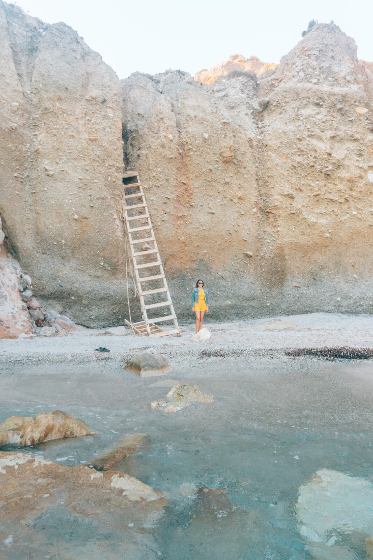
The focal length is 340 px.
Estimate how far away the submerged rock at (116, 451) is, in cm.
223.8
